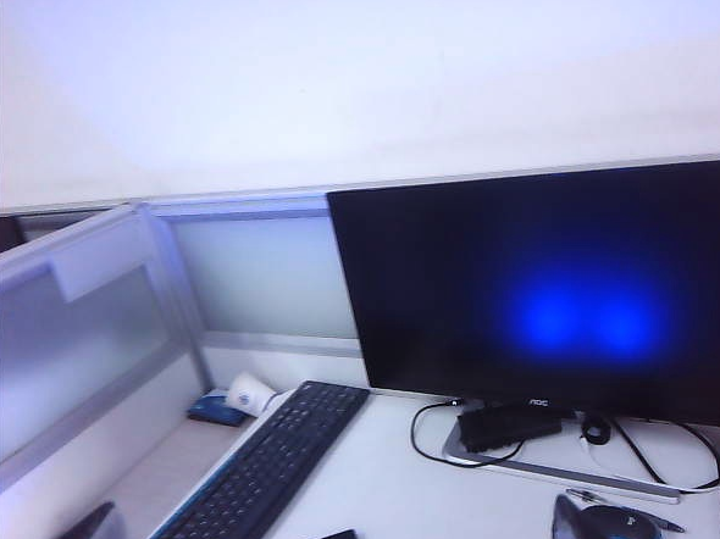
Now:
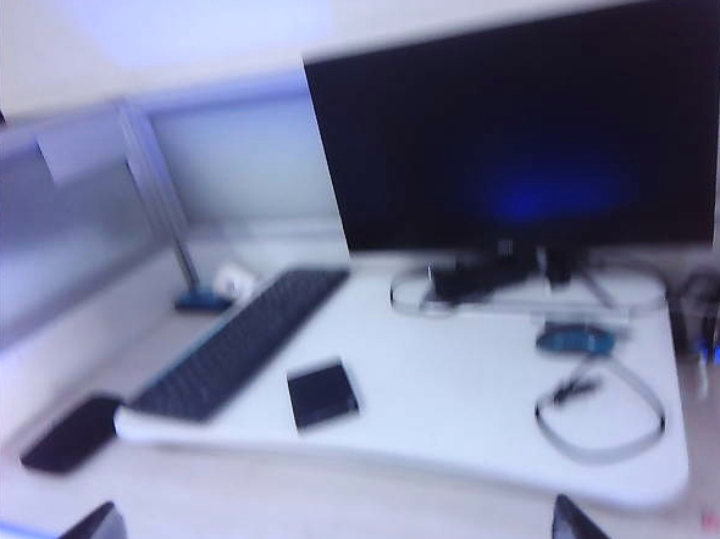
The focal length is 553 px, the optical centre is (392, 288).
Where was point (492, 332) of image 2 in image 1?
[522, 501]
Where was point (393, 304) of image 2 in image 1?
[414, 445]
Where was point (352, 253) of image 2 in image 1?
[371, 382]
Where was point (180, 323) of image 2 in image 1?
[191, 433]
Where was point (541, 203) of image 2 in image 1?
[579, 362]
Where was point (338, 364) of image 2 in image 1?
[351, 532]
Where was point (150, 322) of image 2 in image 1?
[161, 432]
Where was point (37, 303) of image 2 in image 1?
[42, 427]
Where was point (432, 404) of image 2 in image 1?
out of view
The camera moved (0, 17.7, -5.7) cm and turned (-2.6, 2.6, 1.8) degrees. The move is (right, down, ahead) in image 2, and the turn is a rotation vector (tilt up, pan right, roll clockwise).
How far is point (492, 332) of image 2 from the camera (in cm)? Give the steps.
In image 1: (522, 501)
Lens distortion: small
With the camera's turn undone = (522, 501) rotated by (2.6, -2.6, -1.8) degrees = (500, 467)
Shift in y = 467 - 332 = 135 px
Pixels from centre = 467 - 288 = 179 px
Depth = (focal length * move down - pixels from centre * move ahead) / shift = (553 * 17.7 - 179 * (-5.7)) / 135 = (9788.1 - (-1020.3)) / 135 = 10808.4 / 135 = 80.1 cm
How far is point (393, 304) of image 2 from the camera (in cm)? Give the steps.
In image 1: (414, 445)
Lens distortion: small
With the camera's turn undone = (414, 445) rotated by (2.6, -2.6, -1.8) degrees = (393, 418)
Shift in y = 418 - 304 = 114 px
Pixels from centre = 418 - 288 = 130 px
Depth = (focal length * move down - pixels from centre * move ahead) / shift = (553 * 17.7 - 130 * (-5.7)) / 114 = (9788.1 - (-741)) / 114 = 10529.1 / 114 = 92.4 cm
